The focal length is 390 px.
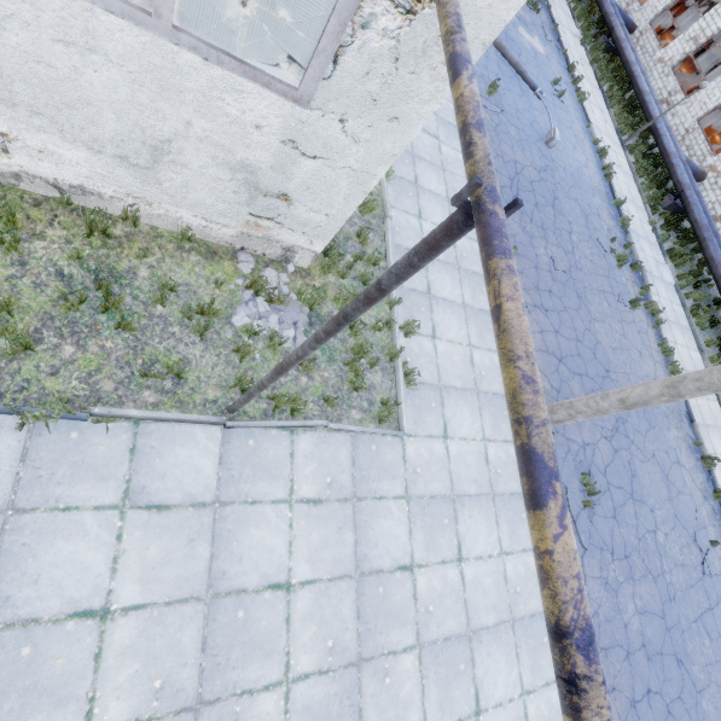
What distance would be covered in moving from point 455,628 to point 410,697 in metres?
1.15

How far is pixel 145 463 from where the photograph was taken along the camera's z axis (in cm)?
455

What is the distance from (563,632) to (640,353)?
14.4 meters

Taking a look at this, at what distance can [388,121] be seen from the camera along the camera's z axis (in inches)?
163

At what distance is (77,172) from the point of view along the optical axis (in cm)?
457

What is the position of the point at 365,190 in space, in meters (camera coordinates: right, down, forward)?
(0.06, -2.26, 5.06)

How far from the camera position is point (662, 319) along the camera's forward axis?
45.6ft

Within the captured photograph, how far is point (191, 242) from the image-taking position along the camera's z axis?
5.60 meters

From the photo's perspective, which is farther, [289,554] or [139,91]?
[289,554]

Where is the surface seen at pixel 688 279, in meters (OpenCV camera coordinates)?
(14.58, -3.62, 17.31)

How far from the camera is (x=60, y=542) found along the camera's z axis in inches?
157

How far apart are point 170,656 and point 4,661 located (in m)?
1.44

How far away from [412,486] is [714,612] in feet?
32.1

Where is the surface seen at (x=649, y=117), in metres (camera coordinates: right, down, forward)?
(15.19, -12.82, 20.28)

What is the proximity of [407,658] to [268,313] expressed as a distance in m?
5.36

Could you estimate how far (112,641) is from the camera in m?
3.98

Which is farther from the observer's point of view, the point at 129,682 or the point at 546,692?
the point at 546,692

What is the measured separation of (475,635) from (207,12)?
12038 millimetres

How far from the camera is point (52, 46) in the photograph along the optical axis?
3.30 metres

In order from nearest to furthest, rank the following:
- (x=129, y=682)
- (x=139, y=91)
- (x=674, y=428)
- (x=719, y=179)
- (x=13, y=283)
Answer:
(x=139, y=91) → (x=129, y=682) → (x=13, y=283) → (x=674, y=428) → (x=719, y=179)

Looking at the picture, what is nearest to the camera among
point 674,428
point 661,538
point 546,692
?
point 546,692

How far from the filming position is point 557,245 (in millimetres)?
12023

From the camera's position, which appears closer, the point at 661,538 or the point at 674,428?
the point at 661,538
